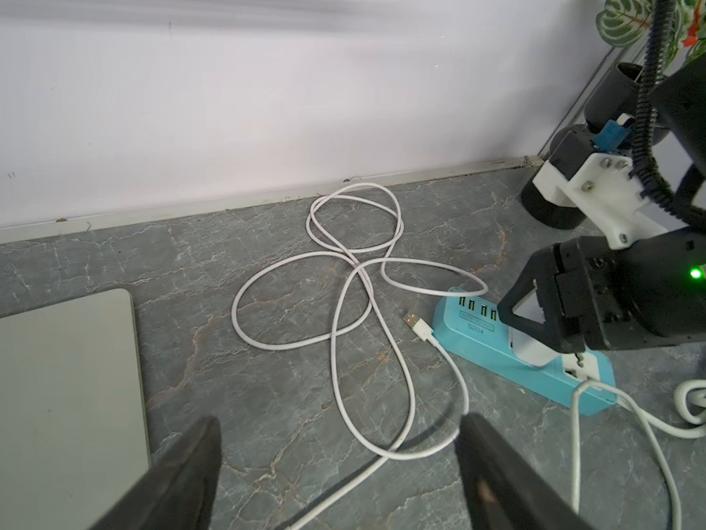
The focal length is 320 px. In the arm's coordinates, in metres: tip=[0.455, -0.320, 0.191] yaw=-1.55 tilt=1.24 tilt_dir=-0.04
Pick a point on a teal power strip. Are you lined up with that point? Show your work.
Teal power strip: at (471, 332)
Going straight down, the gripper lands at: (286, 516)
Error right in the image ≈ 0.155 m
Error up in the image ≈ 0.124 m
Image right, in the arm's axes = (cos(yaw), sin(yaw)) = (cos(-1.55), sin(-1.55)) = (0.021, -1.000)
Image up, in the arm's axes = (-sin(yaw), cos(yaw)) = (1.000, 0.021)
Move = error right * image right + error up * image up = 0.155 * (0.021, -1.000) + 0.124 * (1.000, 0.021) = (0.127, -0.152) m
New position = tip + move = (0.455, -0.320) + (0.127, -0.152) = (0.582, -0.472) m
Distance to move = sqrt(0.127^2 + (-0.152)^2) = 0.198 m
Lined up (within 0.02 m)? 0.198 >= 0.02, so no
